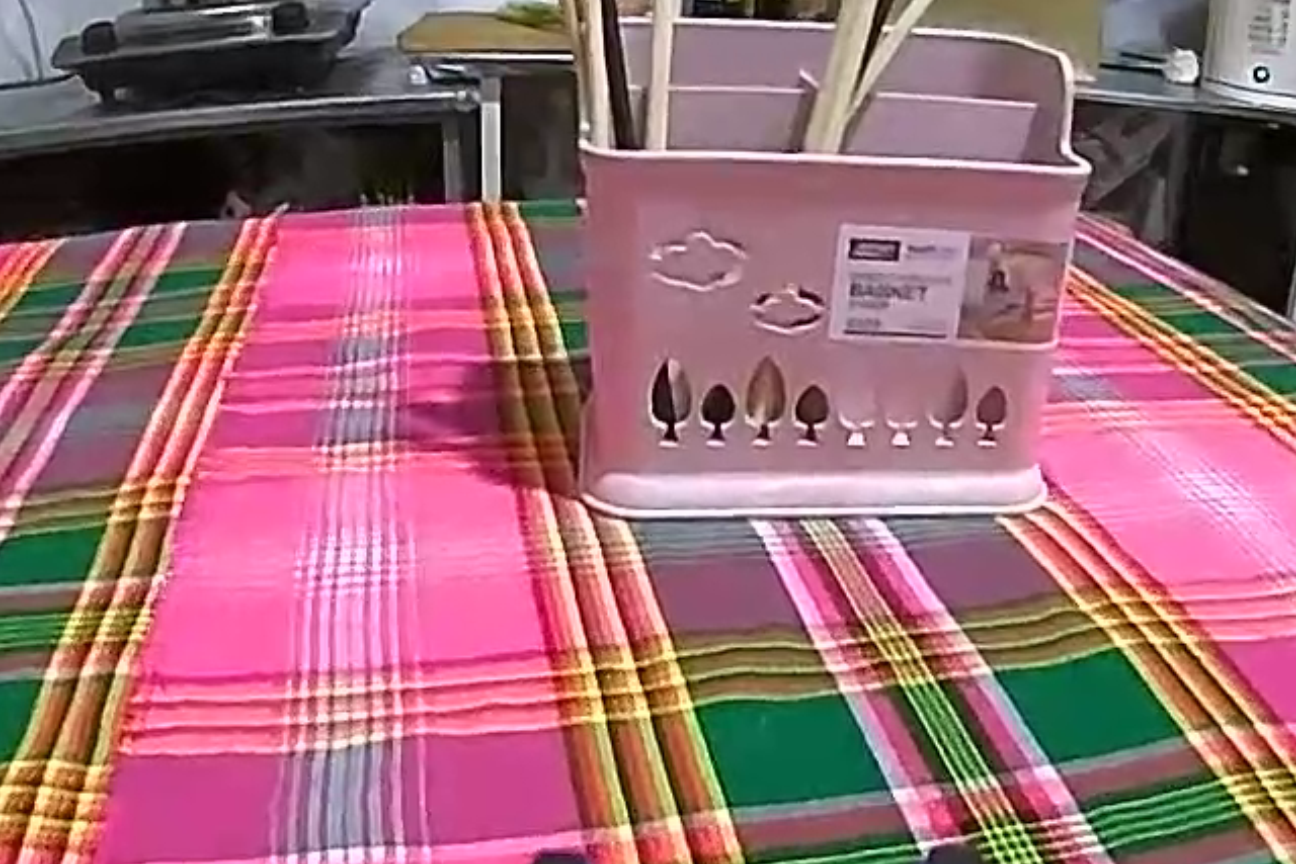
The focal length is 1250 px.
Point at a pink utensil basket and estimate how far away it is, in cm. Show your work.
Position in the image: (804, 330)
Opposite edges: (586, 268), (1066, 268)
Apparent span = 1066 - 586 = 480 px
True span: about 13.9 cm
Distance = focal length * true span / apparent span = 1250 * 13.9 / 480 = 36.2 cm
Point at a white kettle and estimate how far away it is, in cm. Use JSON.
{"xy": [1266, 11], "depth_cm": 127.5}
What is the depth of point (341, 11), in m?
1.199
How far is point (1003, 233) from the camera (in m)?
0.344
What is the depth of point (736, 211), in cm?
33.3
